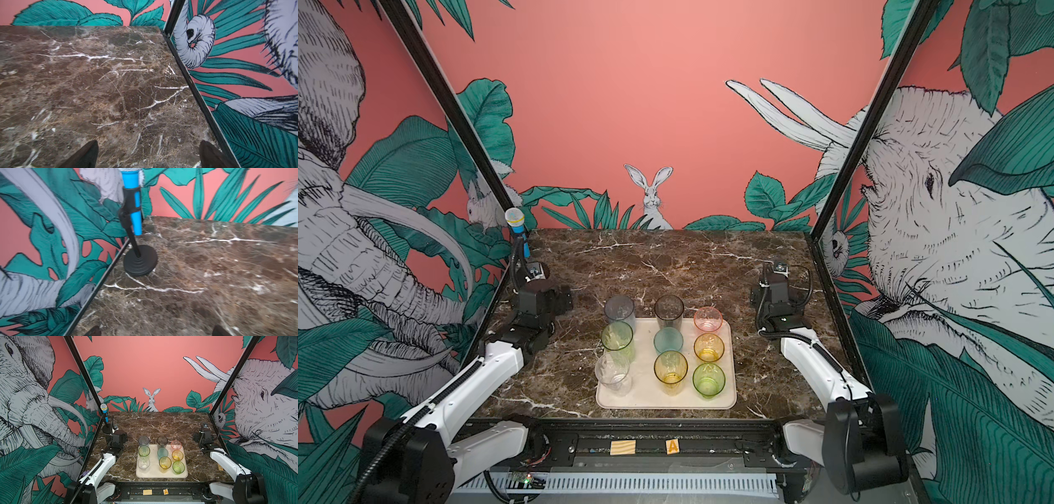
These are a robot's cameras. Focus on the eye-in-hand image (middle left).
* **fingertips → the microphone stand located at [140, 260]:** 268 millimetres
